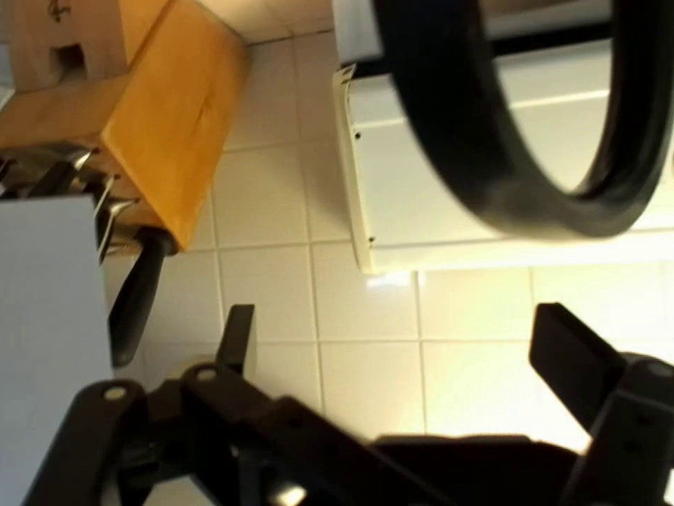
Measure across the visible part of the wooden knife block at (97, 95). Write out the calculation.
True size: about 18.2 cm
Opposite edges: (12, 69), (225, 136)
Apparent size = sqrt((225 - 12)^2 + (136 - 69)^2) = 223 px
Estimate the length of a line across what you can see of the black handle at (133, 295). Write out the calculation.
True size: about 2.3 cm
Opposite edges: (120, 291), (152, 302)
Apparent size = sqrt((152 - 120)^2 + (302 - 291)^2) = 34 px
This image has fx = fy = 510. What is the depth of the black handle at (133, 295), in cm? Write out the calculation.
Depth = focal length * true size / apparent size = 510 * 2.3 / 34 = 34.5 cm
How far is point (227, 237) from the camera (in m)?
0.614
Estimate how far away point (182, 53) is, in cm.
42.5
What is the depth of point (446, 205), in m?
0.432
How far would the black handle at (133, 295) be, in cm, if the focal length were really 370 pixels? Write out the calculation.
Depth = focal length * true size / apparent size = 370 * 2.3 / 34 = 25.0 cm
